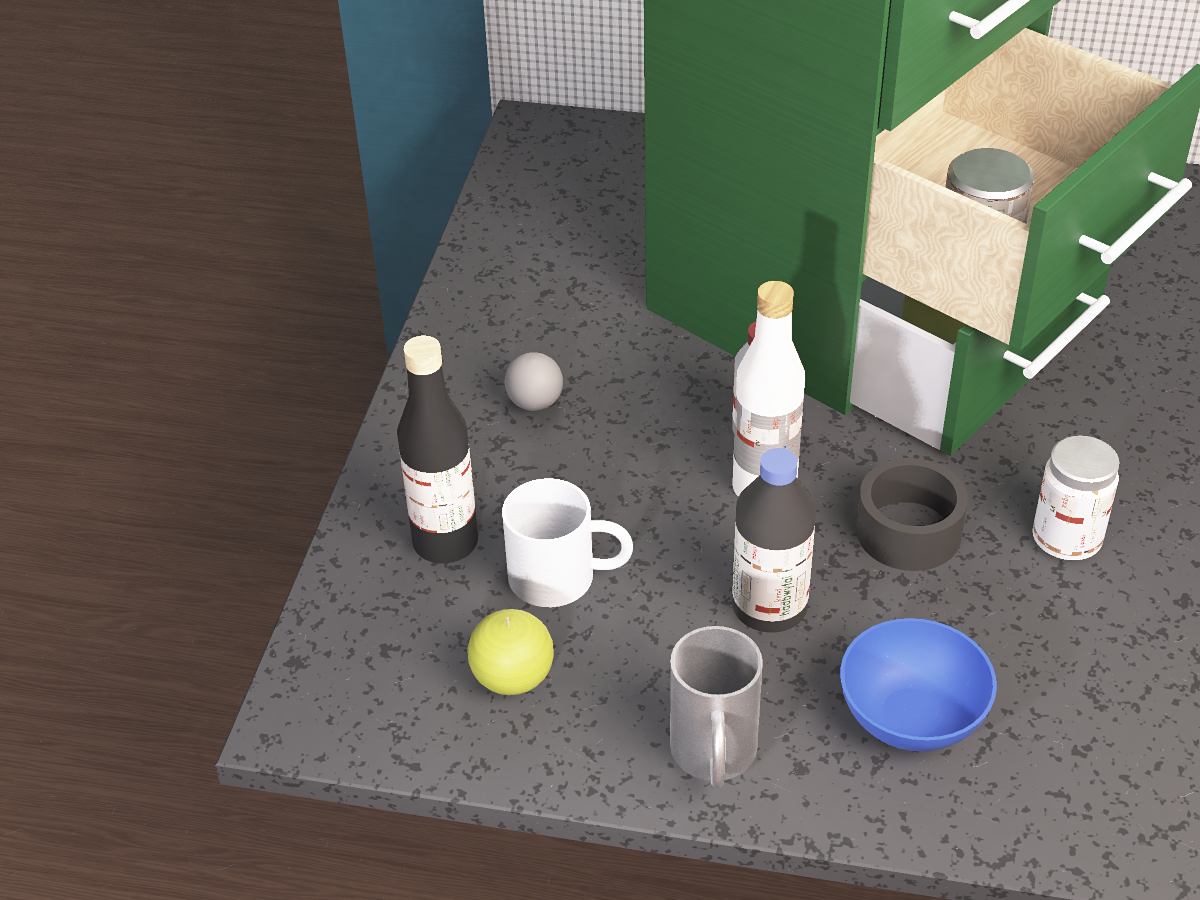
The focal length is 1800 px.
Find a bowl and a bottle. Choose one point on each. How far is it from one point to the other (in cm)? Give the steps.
Bowl: at (917, 683), depth ≈ 150.3 cm
Bottle: at (435, 460), depth ≈ 152.9 cm
Difference across the image ≈ 44.6 cm
Depth difference = 152.9 - 150.3 = 2.6 cm
Distance = sqrt(difference across the image^2 + depth difference^2) = sqrt(44.6^2 + 2.6^2) = 44.7 cm
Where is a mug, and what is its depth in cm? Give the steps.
Location: (557, 559)
Edges: (515, 489), (588, 586)
Apparent size = sqrt((588 - 515)^2 + (586 - 489)^2) = 121 px
Physical size ≈ 10.7 cm
Distance from the camera = focal length * physical size / apparent size = 1800 * 10.7 / 121 = 159.2 cm
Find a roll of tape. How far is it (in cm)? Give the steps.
Location: (917, 489)
Edges: (901, 569), (920, 459)
Apparent size = sqrt((920 - 901)^2 + (569 - 459)^2) = 112 px
Physical size ≈ 10.6 cm
Distance from the camera = focal length * physical size / apparent size = 1800 * 10.6 / 112 = 170.4 cm
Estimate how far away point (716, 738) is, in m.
1.364
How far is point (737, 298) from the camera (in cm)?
175.9
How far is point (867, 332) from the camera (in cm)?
167.7
